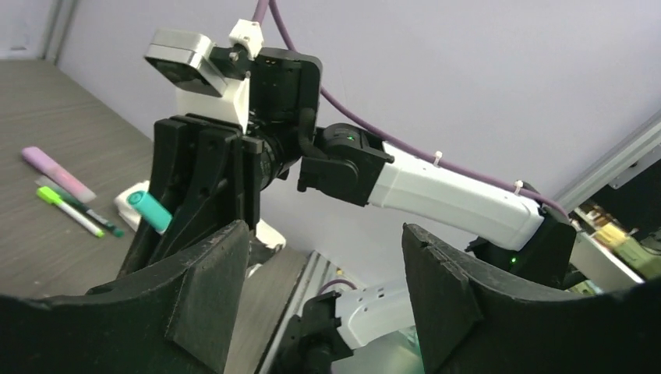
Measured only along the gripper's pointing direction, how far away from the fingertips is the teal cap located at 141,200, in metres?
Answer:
0.047 m
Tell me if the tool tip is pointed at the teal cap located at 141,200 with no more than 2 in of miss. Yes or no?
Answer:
no
